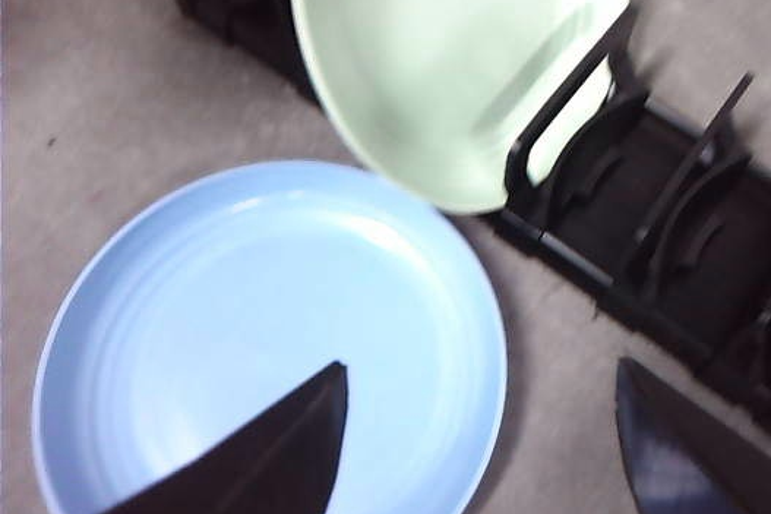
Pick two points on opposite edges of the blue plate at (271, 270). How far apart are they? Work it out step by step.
Physical size: about 19.6 cm
Edges: (54, 323), (502, 400)
Size in the image = sqrt((502 - 54)^2 + (400 - 323)^2) = 455 px
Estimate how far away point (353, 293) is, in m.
0.325
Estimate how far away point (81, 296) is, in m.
0.291
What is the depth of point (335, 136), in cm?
36.6
